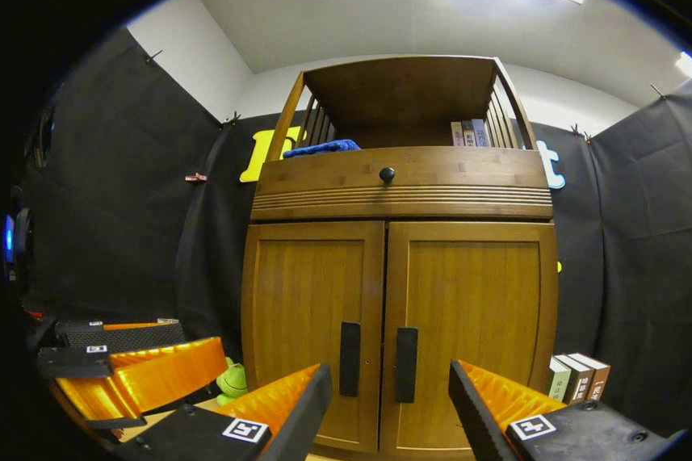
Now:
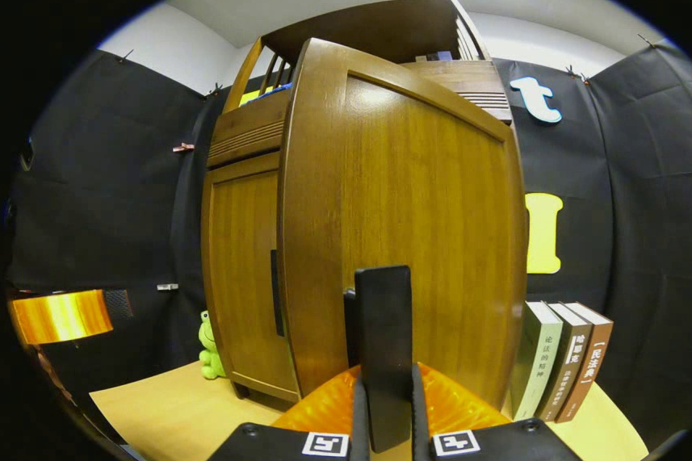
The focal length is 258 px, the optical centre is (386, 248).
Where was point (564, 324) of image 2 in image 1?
[572, 371]
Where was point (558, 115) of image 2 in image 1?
[562, 180]
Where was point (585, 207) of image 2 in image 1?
[580, 268]
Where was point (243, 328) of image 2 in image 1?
hidden
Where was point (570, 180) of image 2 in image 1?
[567, 244]
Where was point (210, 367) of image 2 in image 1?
hidden
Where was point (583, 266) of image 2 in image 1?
[576, 321]
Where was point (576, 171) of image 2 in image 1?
[573, 234]
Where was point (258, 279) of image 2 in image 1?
[314, 343]
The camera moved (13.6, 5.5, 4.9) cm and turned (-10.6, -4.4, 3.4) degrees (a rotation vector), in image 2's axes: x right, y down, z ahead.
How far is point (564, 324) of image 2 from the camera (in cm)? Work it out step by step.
Same point in image 1: (572, 371)
Lens distortion: too large to triangulate
Depth: about 36.1 cm
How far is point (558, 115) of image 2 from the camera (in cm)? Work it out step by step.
Same point in image 1: (562, 180)
Lens distortion: too large to triangulate
Depth: about 74.9 cm
